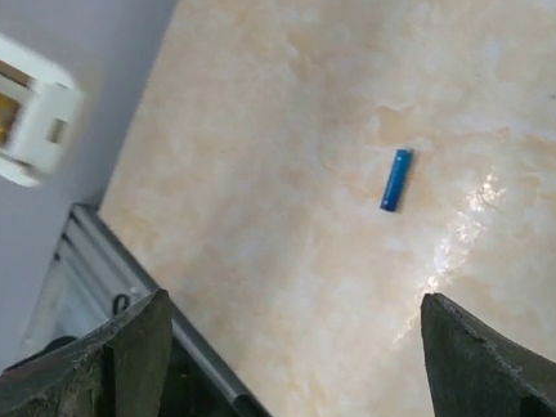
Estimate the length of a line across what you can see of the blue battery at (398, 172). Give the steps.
Physical size ≈ 4.3 cm
Edge pixels: (387, 209), (406, 149)
Size in pixels = sqrt((406 - 387)^2 + (209 - 149)^2) = 63 px
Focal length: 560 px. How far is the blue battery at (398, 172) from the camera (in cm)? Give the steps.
Depth = focal length * physical size / size in pixels = 560 * 4.3 / 63 = 38.2 cm
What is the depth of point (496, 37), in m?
0.350
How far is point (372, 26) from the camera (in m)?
0.415
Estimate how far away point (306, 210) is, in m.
0.439
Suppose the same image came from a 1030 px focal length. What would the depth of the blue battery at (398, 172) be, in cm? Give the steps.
Depth = focal length * physical size / size in pixels = 1030 * 4.3 / 63 = 70.3 cm
